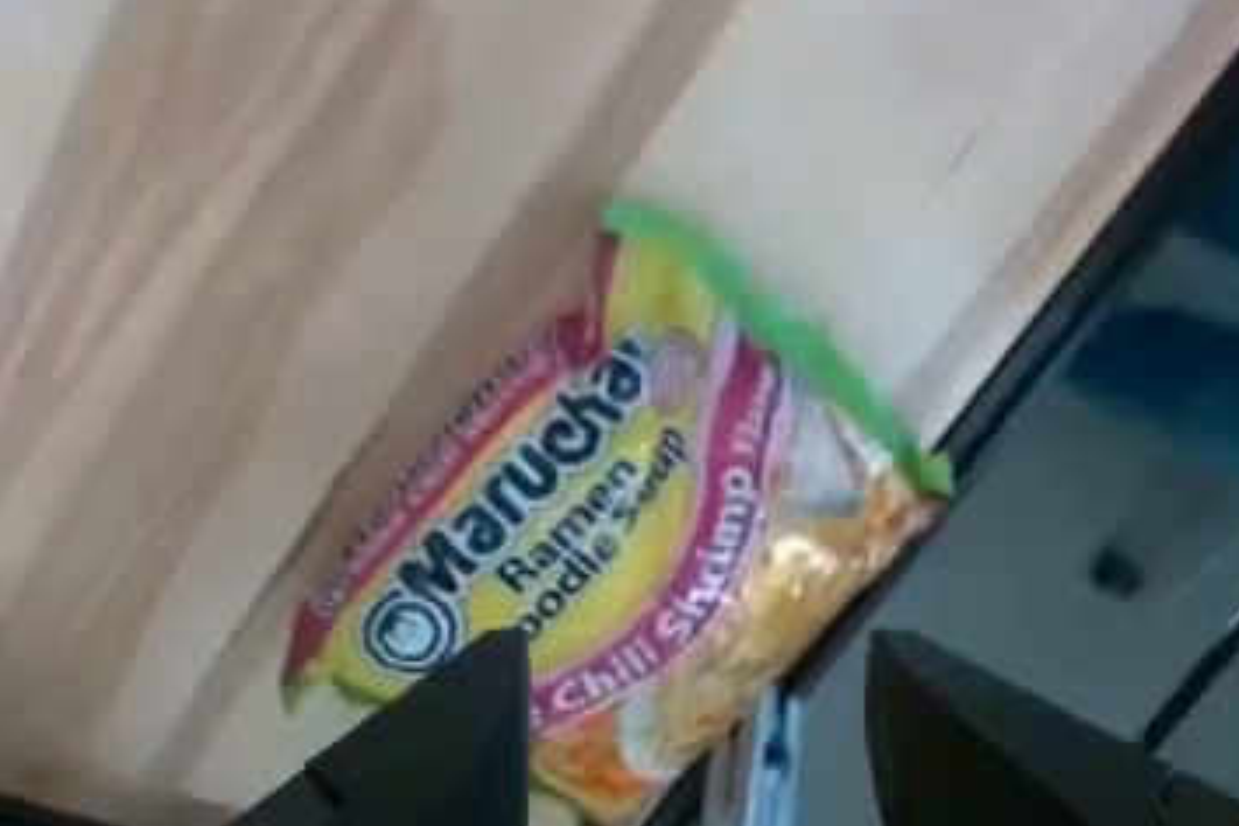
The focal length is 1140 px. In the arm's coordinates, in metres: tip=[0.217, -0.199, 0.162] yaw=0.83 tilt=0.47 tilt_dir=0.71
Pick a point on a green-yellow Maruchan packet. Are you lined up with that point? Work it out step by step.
Green-yellow Maruchan packet: at (666, 491)
Going straight down, the gripper lands at: (302, 310)
Offset right in the image ≈ 0.070 m
Offset up in the image ≈ -0.042 m
Image right, in the arm's axes = (cos(yaw), sin(yaw)) = (cos(0.83), sin(0.83)) = (0.675, 0.738)
Image up, in the arm's axes = (-sin(yaw), cos(yaw)) = (-0.738, 0.675)
Move = offset right × image right + offset up × image up = 0.070 × (0.675, 0.738) + (-0.042) × (-0.738, 0.675) = (0.078, 0.023) m
Goal = tip + move = (0.217, -0.199) + (0.078, 0.023) = (0.295, -0.176) m
Length of the move = √(0.078² + 0.023²) = 0.081 m
Lined up (within 0.02 m)? 0.081 ≥ 0.02, so no
